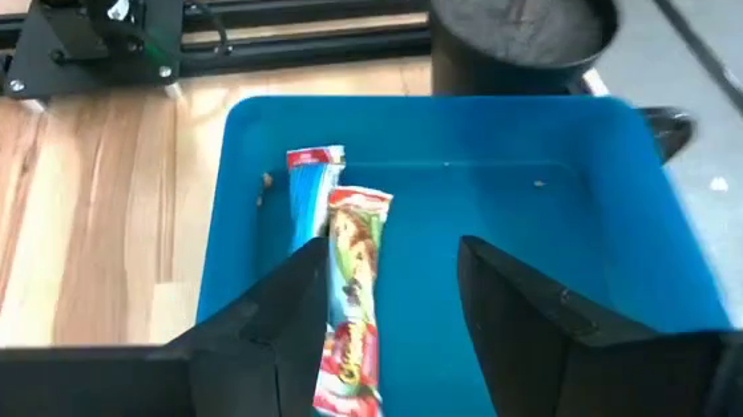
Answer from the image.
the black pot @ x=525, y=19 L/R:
Right.
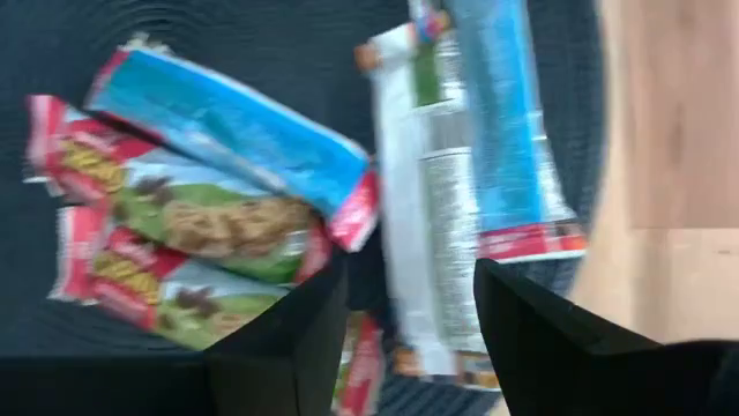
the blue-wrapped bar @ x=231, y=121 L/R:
Left.
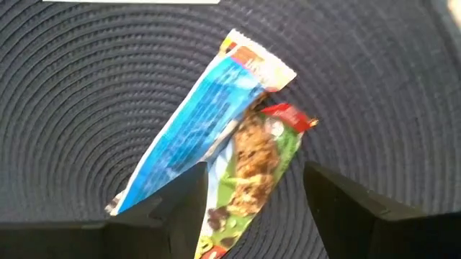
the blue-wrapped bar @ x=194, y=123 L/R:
Left.
